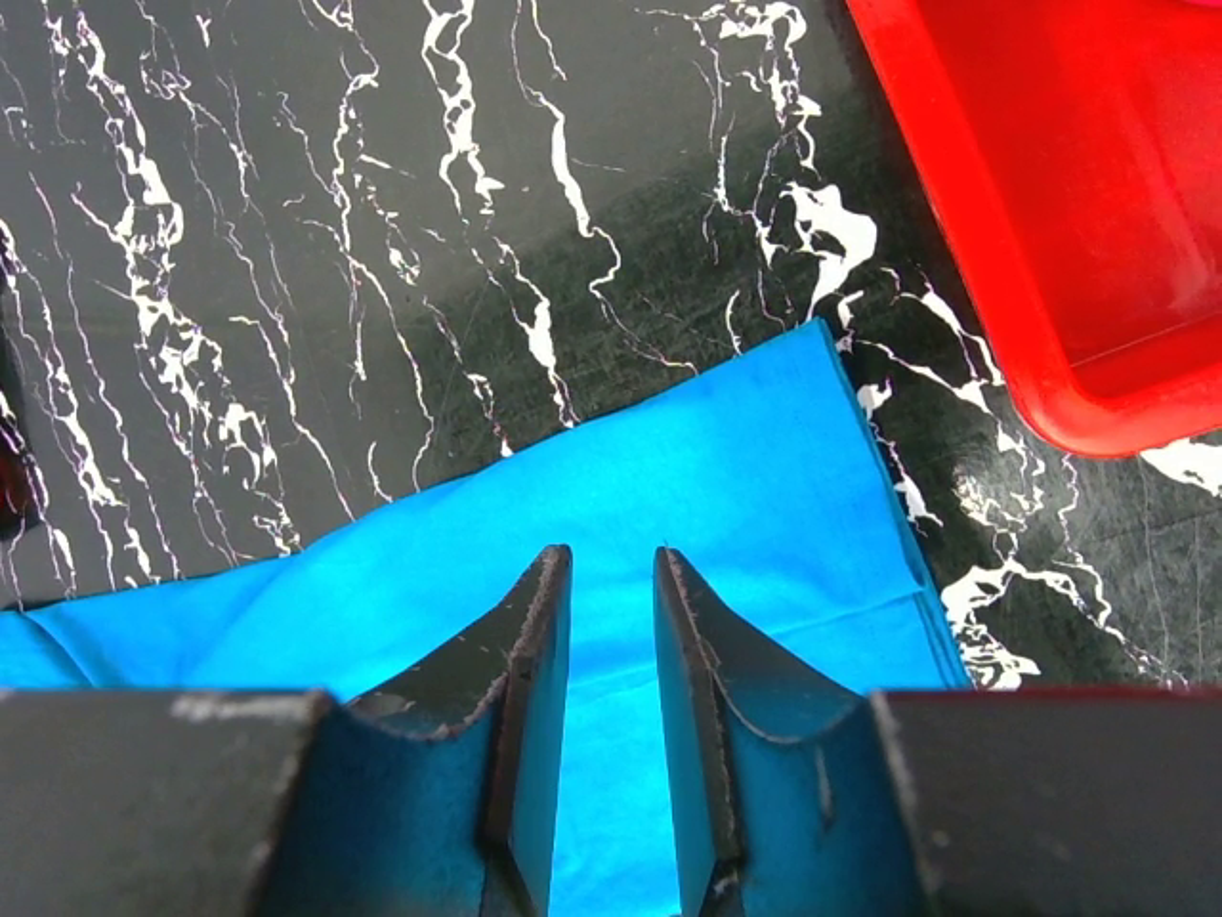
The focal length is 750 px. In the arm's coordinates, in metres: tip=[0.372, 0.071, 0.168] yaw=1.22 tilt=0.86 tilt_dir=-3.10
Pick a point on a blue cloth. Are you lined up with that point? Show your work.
Blue cloth: at (749, 469)
Going straight down, the gripper lands at: (771, 482)
Gap right in the image: about -0.008 m
Gap up in the image: about 0.005 m
Image right, in the arm's axes = (cos(yaw), sin(yaw)) = (cos(1.22), sin(1.22)) = (0.344, 0.939)
Image up, in the arm's axes = (-sin(yaw), cos(yaw)) = (-0.939, 0.344)
Move = gap right * image right + gap up * image up = -0.008 * (0.344, 0.939) + 0.005 * (-0.939, 0.344) = (-0.007, -0.006) m
New position = tip + move = (0.372, 0.071) + (-0.007, -0.006) = (0.365, 0.065) m
Distance to move = sqrt((-0.007)^2 + (-0.006)^2) = 0.009 m
Lined up (within 0.02 m)? 0.009 < 0.02, so yes
